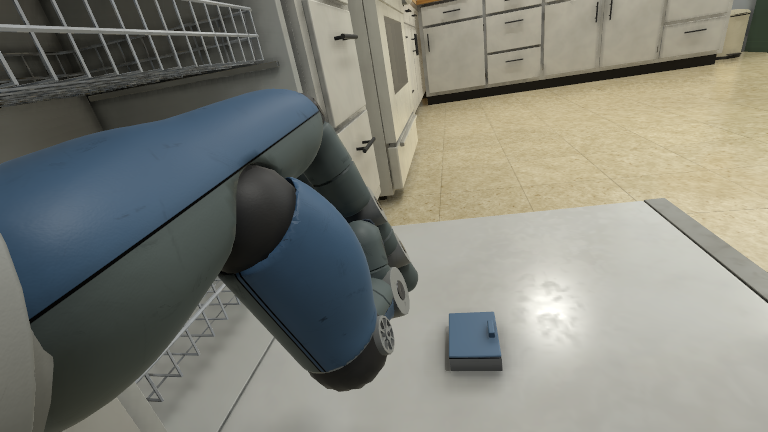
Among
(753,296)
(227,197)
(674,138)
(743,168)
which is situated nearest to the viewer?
(227,197)

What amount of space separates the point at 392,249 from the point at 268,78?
641 mm

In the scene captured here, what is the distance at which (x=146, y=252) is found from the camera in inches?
2.96

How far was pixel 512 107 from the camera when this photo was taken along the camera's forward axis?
273.3 cm

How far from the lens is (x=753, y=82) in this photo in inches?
86.84

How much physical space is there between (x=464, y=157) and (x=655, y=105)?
4.266ft

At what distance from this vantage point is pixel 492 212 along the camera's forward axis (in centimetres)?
118.3

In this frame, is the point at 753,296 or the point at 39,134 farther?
the point at 39,134

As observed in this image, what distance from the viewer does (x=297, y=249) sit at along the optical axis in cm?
11.5

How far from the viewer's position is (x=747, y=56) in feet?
10.09

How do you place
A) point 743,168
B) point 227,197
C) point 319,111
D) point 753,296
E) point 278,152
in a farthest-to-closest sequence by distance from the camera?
point 743,168, point 753,296, point 319,111, point 278,152, point 227,197

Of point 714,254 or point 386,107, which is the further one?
point 386,107

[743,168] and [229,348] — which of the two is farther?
[743,168]

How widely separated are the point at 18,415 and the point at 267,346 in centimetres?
54.9

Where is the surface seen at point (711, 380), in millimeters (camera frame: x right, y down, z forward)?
(352, 177, 377)

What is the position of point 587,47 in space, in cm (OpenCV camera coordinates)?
(175.8, -145.6, 302.7)

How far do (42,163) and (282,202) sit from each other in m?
0.06

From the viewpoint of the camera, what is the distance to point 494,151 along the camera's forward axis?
179.0 centimetres

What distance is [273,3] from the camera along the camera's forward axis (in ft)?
2.21

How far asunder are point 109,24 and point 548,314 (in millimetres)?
1017

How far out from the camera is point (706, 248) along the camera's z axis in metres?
0.57

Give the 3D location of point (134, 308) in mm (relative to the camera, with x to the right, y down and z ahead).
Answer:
(-52, 19, 73)

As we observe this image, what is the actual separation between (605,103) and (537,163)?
126.1 cm
